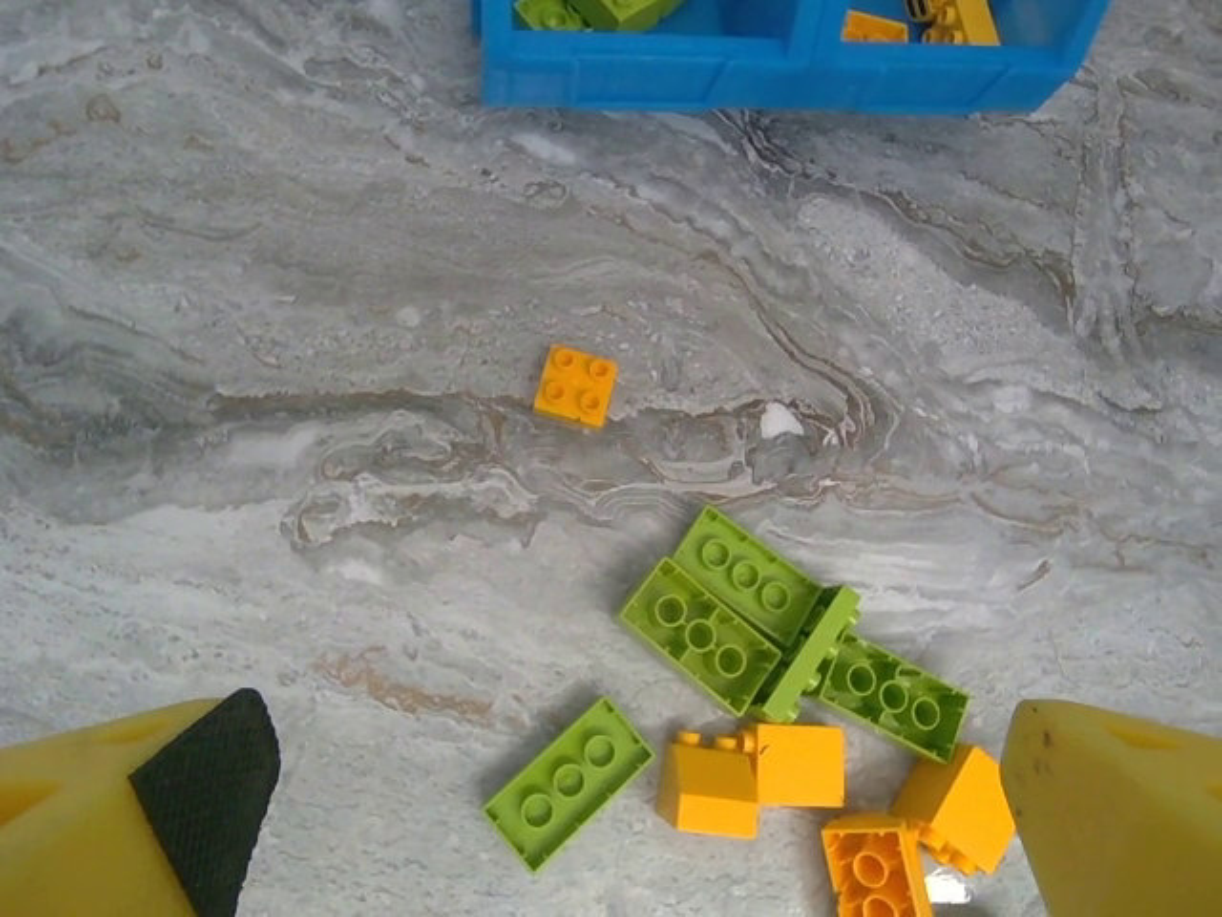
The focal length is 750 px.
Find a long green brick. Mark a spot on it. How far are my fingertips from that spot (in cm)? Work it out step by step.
Where the fingertips would meet: pixel (630, 741), depth ≈ 9.3 cm
Long green brick: pixel (600, 753), depth ≈ 29.9 cm
Forward = object depth − fingertip depth = 29.9 − 9.3 = 20.6 cm
Right of the fingertips ≈ -0.9 cm
Down from the fingertips ≈ 8.3 cm
Distance = √(forward² + right² + down²) = √(20.6² + (-0.9)² + 8.3²) = 22.2 cm
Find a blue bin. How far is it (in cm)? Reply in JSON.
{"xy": [722, 52], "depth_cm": 34.2}
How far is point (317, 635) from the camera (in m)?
0.298
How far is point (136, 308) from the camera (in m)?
0.317
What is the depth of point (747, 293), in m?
0.377
